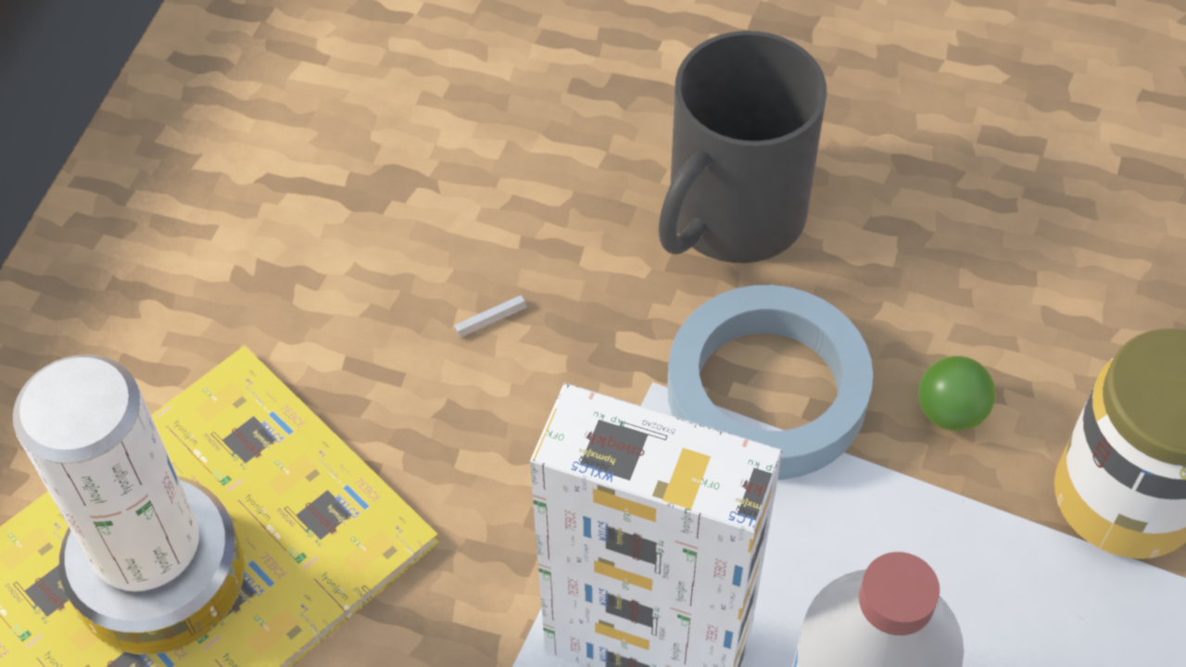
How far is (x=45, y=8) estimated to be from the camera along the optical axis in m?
1.054

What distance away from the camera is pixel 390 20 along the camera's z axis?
3.553 ft

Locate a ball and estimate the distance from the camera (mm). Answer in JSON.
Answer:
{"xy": [957, 393], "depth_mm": 888}

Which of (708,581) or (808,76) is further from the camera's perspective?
(808,76)

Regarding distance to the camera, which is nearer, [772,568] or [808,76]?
[772,568]

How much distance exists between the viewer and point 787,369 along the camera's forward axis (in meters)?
0.940

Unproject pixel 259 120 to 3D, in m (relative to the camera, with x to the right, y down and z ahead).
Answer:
(-0.201, -0.128, 1.039)

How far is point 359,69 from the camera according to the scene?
1061 mm

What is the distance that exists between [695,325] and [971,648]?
8.67 inches

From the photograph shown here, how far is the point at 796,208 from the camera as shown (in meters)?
0.956

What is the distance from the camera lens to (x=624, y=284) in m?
0.971

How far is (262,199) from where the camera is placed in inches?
39.61

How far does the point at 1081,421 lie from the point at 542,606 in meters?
0.278

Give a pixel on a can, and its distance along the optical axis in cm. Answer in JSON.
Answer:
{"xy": [107, 471], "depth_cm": 72.4}

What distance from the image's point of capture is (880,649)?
0.683 m

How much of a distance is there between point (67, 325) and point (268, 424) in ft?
0.460

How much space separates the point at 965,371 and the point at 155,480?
41.0 centimetres

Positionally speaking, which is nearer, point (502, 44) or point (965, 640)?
point (965, 640)

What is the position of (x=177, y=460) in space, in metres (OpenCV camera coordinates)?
(-0.217, 0.067, 0.899)
